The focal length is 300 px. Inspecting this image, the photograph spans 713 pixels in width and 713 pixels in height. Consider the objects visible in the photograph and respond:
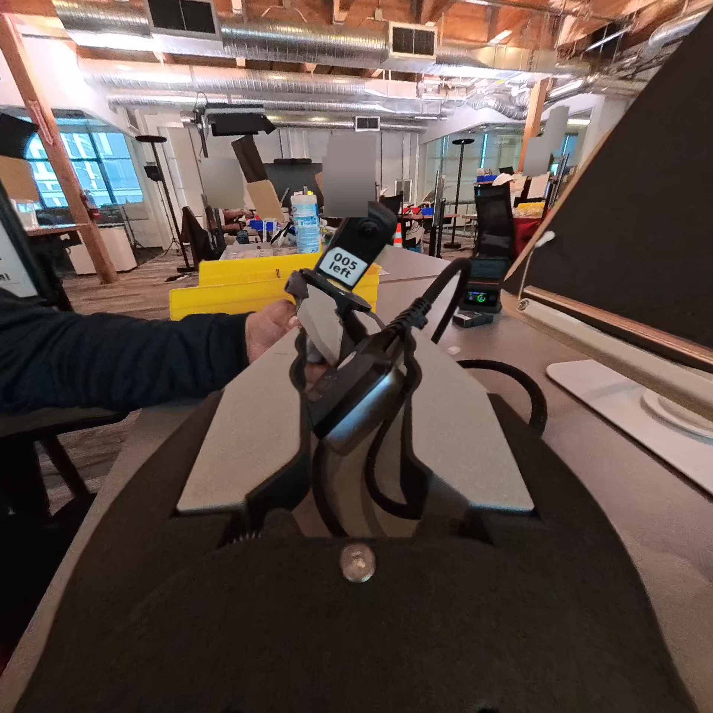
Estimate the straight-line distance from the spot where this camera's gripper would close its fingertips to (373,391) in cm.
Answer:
4.1

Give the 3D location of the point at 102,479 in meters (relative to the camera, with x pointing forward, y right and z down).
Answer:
(1.194, -1.013, 0.491)

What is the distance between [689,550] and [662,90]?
0.377 metres

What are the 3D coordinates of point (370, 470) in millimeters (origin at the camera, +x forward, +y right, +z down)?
(232, 11, 89)

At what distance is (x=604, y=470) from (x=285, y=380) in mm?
263

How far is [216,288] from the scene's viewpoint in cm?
38.7

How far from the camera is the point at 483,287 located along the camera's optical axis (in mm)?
533

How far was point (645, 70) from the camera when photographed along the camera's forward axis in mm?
4703

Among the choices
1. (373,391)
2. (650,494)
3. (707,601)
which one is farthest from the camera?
(650,494)

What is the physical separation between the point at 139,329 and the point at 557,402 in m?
0.437

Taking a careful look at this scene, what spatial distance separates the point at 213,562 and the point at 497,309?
57.6cm

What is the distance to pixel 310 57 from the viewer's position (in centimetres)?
377.1

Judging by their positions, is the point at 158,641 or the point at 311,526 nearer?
the point at 158,641

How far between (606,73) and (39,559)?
7674mm

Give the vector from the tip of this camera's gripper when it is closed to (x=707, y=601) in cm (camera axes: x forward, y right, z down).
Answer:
(0.1, 18.1, 14.0)

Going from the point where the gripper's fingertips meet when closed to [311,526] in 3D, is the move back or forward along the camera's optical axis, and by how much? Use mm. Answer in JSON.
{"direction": "forward", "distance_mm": 45}

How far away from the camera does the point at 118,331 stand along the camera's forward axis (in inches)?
12.03

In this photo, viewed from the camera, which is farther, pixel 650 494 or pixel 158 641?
pixel 650 494

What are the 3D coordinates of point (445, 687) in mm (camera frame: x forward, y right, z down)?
(38, 11, 42)

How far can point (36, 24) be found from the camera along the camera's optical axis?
10.982 feet

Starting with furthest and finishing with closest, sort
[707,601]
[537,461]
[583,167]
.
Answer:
[583,167] → [707,601] → [537,461]

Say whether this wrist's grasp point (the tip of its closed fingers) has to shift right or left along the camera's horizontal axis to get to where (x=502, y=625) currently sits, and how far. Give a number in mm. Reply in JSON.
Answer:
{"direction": "right", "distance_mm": 22}

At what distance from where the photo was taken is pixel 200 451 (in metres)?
0.073

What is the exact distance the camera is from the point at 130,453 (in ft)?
0.868

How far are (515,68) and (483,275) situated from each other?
6051 millimetres

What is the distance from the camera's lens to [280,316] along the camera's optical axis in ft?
0.851
